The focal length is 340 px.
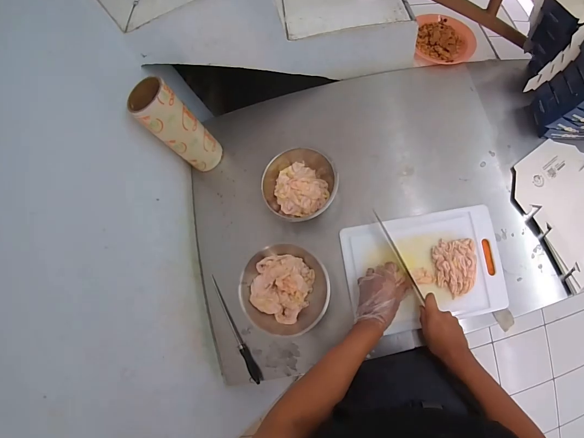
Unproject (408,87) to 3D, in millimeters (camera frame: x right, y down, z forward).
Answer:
(304, -372, 842)

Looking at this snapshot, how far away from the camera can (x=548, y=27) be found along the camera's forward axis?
0.548 m

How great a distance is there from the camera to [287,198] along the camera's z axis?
0.759 meters

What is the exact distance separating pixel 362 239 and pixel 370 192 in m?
0.123

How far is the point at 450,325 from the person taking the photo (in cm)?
56.2

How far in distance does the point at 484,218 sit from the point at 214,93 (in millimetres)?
1057

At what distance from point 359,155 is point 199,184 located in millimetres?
431

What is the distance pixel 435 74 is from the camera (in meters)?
0.825

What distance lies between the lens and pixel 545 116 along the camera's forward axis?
0.624 meters

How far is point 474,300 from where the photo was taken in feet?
2.059

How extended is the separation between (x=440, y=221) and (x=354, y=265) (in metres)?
0.221

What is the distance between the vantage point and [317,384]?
447 mm

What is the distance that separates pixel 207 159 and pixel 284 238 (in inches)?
11.36

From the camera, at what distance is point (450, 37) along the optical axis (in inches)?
31.09

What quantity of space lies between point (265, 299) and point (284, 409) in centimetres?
32.1

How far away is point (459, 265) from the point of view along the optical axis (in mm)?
638

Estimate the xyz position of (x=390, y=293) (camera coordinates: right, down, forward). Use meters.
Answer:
(0.183, 0.140, 0.601)

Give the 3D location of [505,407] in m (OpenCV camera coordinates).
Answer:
(0.305, 0.286, 0.368)
